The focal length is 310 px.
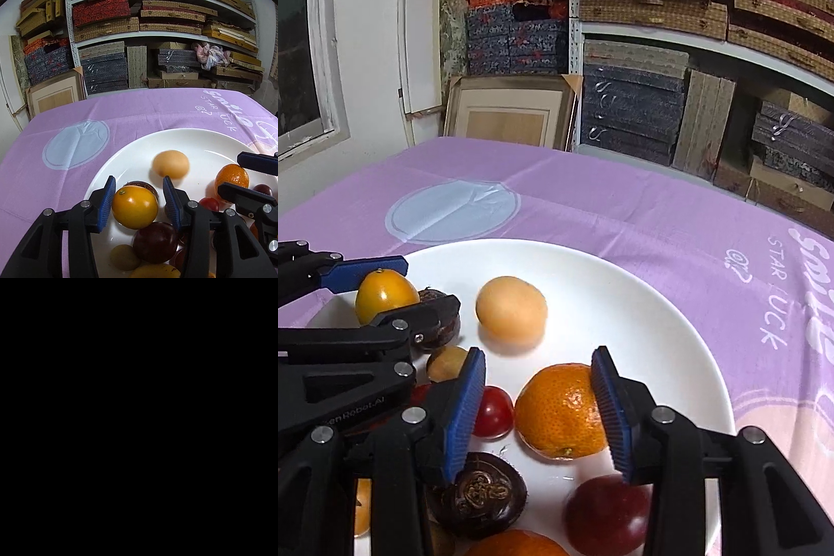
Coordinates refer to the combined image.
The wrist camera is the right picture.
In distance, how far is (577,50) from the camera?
0.971 meters

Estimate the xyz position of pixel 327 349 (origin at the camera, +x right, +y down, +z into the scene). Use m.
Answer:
(-0.082, 0.026, 0.089)

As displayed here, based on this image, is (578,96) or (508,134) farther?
(508,134)

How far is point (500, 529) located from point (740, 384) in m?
0.175

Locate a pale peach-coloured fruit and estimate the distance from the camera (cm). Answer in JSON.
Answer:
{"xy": [511, 313], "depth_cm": 17.6}

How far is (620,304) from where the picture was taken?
20.2 cm

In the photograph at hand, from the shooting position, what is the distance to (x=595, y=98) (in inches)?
42.34

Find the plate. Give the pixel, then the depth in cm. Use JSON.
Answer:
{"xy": [618, 290], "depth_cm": 20.4}

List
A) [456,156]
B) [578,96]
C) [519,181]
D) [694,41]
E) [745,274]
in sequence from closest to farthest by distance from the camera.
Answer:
[745,274] → [519,181] → [456,156] → [694,41] → [578,96]

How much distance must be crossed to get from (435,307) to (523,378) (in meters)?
0.069

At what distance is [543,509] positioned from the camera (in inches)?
4.71

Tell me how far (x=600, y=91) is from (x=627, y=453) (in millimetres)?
1252

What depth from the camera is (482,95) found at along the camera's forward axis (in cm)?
117.0

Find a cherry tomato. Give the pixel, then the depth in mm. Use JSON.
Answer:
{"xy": [493, 412], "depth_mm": 138}

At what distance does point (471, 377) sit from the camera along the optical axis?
0.098 m

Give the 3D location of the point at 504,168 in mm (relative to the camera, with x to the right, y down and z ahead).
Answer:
(-74, -161, 440)

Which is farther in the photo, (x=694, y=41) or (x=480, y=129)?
(x=480, y=129)

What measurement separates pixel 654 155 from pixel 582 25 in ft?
1.923

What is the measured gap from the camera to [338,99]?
897 millimetres

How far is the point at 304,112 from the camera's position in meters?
0.840

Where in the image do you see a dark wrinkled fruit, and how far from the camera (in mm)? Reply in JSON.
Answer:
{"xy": [485, 494], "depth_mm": 106}

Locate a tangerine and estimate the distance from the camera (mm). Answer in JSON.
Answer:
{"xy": [562, 410], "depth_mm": 119}
